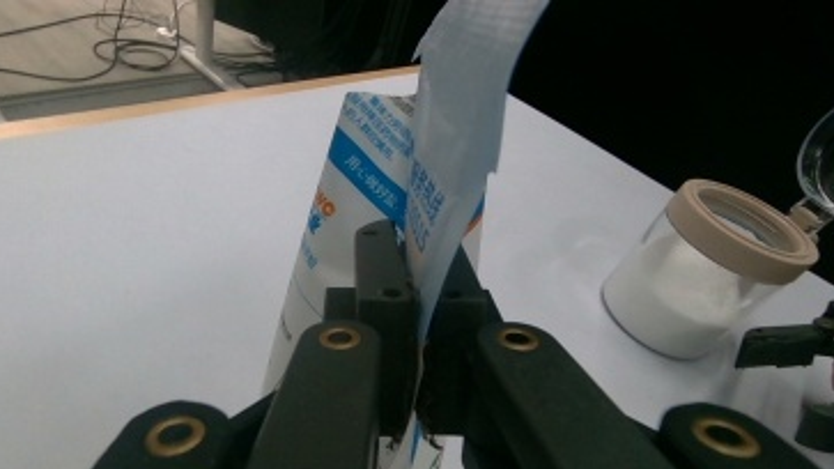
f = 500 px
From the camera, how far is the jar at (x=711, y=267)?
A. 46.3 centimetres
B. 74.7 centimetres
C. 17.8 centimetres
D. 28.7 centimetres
D
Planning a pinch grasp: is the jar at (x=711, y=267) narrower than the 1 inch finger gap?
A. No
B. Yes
A
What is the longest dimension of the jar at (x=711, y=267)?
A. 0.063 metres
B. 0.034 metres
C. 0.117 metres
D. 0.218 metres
C
